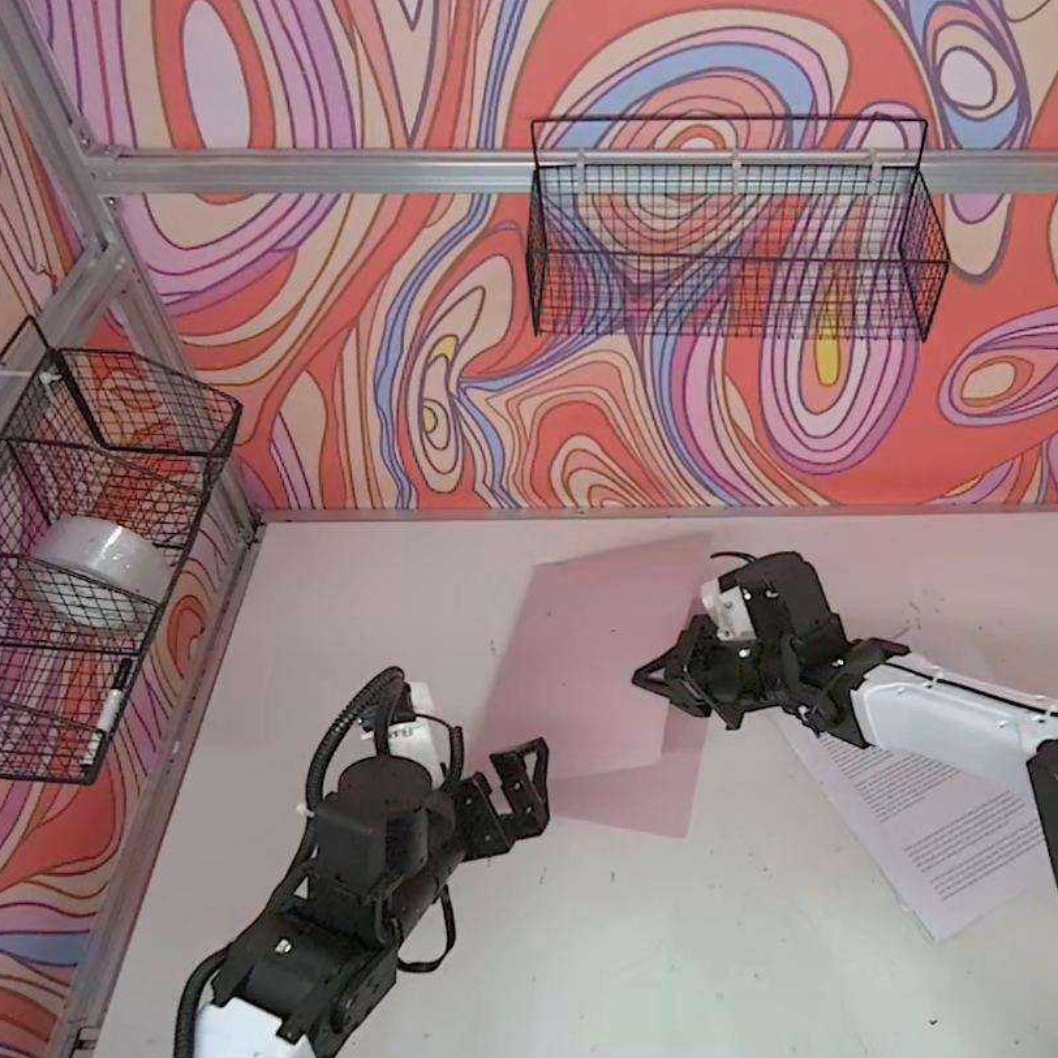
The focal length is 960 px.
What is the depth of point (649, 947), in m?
0.884
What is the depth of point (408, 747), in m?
0.694
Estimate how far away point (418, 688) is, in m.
0.708
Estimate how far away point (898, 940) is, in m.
0.882
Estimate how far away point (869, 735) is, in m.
0.712
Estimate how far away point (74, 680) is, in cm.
76.6
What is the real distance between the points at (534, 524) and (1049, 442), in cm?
67.2
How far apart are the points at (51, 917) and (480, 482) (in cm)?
66.4
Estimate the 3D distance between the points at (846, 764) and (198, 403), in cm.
72.1
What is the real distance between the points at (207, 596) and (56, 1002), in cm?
49.0
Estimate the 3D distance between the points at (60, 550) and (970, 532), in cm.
102.3
